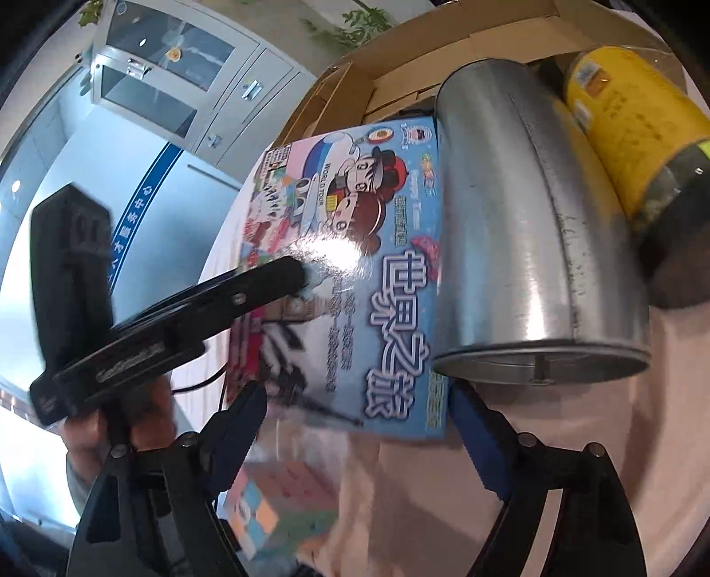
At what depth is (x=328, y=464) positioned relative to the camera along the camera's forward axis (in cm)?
16.2

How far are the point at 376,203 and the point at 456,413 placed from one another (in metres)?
0.105

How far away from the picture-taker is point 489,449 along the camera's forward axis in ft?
0.219

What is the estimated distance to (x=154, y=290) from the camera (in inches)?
56.77

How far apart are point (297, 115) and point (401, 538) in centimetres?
56.1

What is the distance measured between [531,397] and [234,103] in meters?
1.305

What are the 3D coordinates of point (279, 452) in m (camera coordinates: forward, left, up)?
(0.197, 0.063, -0.121)

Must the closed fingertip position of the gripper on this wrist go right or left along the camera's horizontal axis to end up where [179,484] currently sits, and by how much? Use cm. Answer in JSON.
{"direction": "left", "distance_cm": 4.5}

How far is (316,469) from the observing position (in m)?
0.167

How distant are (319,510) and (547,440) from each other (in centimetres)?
14.4

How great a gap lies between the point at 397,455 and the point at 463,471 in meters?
0.040

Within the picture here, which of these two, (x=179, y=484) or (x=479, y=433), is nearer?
(x=179, y=484)

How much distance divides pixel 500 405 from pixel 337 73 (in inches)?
21.87

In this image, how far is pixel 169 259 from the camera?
1476 millimetres

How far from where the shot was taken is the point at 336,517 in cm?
14.0

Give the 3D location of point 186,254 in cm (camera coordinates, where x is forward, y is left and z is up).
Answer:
(156.3, 113.0, 33.6)

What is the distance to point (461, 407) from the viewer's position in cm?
9.1

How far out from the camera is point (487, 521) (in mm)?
87

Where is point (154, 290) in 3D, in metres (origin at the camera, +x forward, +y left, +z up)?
(1.442, 1.319, 0.096)

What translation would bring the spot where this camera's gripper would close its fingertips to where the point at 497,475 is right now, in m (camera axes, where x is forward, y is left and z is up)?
(-0.071, -0.039, -0.011)

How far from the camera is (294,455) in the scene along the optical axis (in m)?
0.185

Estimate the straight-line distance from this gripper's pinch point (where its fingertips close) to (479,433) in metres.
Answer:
0.067
